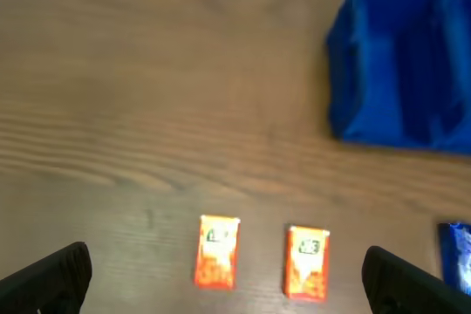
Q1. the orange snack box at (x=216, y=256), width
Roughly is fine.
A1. about 35 mm

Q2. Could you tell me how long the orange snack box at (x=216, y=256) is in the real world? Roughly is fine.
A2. about 63 mm

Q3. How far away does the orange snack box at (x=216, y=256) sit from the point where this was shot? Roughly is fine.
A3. about 256 mm

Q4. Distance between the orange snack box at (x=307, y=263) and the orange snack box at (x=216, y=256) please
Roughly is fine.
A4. about 84 mm

